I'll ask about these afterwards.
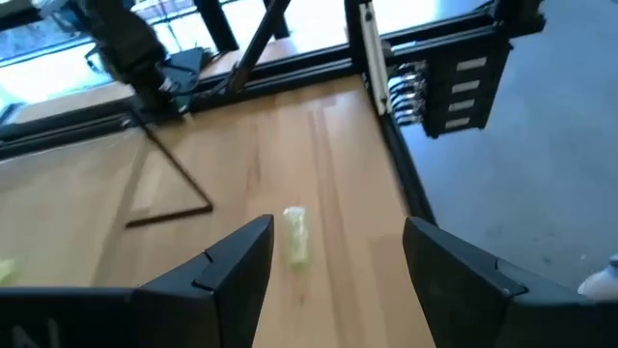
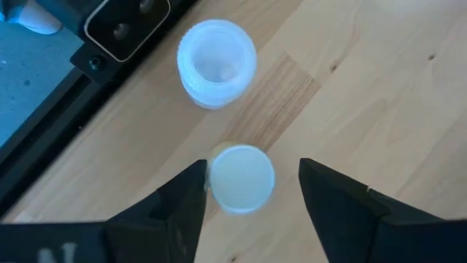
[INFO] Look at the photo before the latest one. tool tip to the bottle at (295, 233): 25.9cm
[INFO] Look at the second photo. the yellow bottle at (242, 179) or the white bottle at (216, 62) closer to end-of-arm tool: The yellow bottle
